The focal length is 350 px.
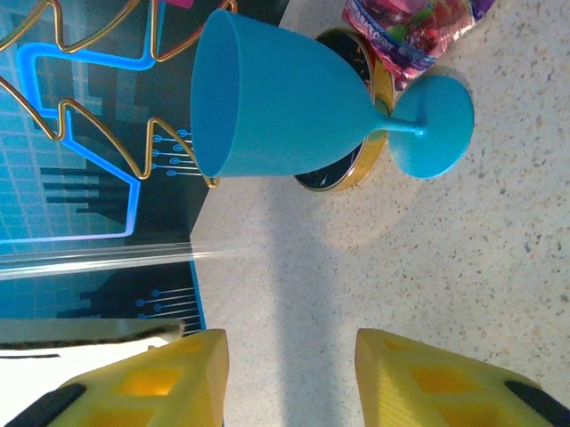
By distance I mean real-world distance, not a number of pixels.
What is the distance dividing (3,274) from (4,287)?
30mm

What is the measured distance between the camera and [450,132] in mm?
241

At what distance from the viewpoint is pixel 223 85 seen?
0.640 ft

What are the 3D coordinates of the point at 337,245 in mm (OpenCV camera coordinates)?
(53, 30, 362)

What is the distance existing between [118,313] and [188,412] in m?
0.859

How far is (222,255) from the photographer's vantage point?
0.687 metres

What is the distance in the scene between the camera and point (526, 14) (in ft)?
0.651

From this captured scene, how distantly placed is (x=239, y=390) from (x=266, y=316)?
21.0cm

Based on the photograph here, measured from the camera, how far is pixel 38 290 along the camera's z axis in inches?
30.31

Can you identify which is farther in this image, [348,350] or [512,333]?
[348,350]

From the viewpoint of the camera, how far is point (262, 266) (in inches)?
20.64

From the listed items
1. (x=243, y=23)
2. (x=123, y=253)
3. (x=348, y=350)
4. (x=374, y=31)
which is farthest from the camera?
(x=123, y=253)

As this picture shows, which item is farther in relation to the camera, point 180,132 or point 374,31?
point 180,132

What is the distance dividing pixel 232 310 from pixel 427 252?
0.454 m

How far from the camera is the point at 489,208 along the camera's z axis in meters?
0.222

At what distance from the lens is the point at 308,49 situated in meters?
0.168

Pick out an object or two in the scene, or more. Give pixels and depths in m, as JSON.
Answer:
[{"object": "blue plastic goblet", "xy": [276, 102], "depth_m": 0.154}, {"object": "purple snack packet", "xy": [410, 31], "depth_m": 0.247}]

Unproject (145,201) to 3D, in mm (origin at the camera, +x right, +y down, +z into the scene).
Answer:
(-292, -32, 722)
